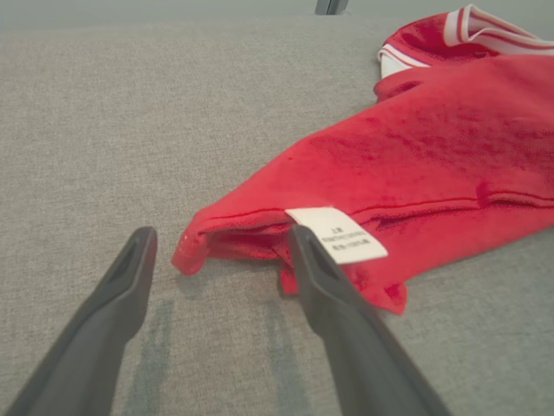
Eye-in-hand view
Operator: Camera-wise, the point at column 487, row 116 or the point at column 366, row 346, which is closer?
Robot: point at column 366, row 346
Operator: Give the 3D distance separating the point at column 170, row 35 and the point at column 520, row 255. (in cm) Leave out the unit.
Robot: 30.5
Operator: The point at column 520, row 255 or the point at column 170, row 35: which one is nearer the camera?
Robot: point at column 520, row 255
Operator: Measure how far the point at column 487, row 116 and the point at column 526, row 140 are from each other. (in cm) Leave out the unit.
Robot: 2.3
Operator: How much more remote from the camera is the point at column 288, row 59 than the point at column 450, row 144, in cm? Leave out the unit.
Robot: 10.8
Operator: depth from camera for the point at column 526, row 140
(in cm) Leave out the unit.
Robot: 17.3
